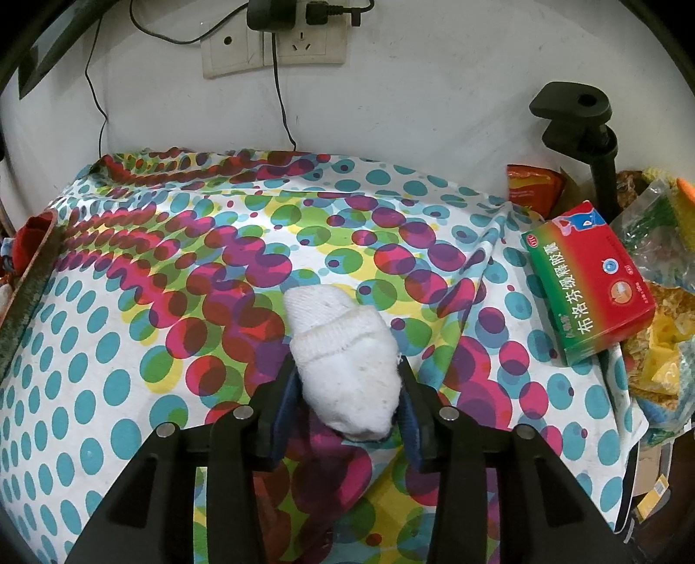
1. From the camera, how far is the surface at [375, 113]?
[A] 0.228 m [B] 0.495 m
[A]
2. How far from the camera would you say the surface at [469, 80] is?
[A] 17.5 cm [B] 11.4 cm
[A]
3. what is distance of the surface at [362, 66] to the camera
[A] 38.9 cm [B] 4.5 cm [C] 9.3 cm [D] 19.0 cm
[D]
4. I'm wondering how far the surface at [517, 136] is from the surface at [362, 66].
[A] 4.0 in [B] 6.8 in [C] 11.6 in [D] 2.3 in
[B]
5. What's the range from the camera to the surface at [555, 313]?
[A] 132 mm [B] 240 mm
[A]
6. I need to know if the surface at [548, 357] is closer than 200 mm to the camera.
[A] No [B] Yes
[B]
